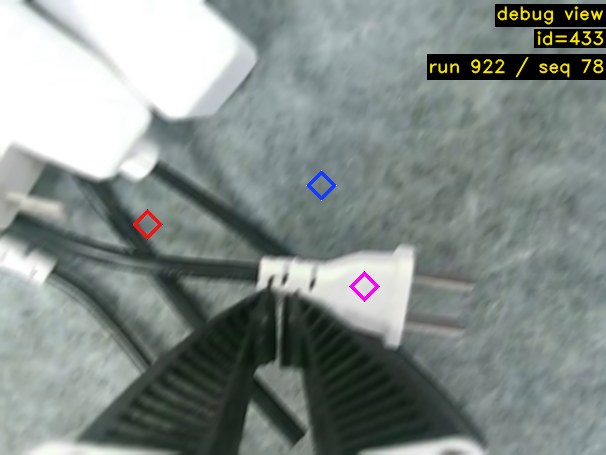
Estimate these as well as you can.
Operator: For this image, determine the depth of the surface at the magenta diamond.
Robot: 11.6 centimeters, roughly.
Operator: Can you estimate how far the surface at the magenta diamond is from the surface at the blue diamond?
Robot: Roughly 2.9 centimeters.
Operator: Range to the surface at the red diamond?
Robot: Looks like 12.7 centimeters.
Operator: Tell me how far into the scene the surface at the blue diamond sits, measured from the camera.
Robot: I'd estimate 12.4 centimeters.
